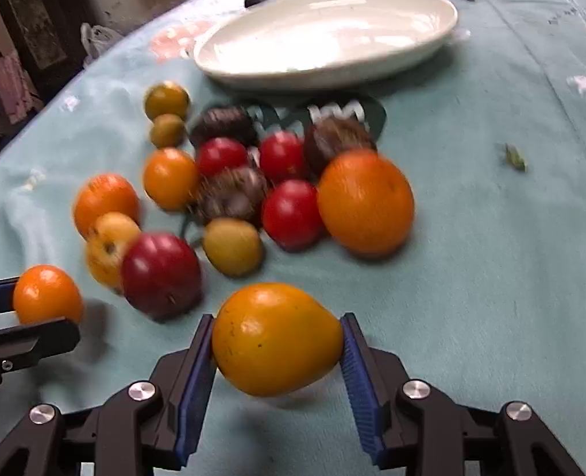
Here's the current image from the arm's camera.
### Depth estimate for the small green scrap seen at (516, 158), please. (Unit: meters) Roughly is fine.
0.17m

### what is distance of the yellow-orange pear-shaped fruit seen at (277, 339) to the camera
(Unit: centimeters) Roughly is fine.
10cm

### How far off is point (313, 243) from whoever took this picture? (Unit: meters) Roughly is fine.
0.17m

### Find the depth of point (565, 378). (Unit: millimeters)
97mm

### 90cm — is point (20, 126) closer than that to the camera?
no

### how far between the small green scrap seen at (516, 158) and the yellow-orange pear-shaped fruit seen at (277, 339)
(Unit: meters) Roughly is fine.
0.17m

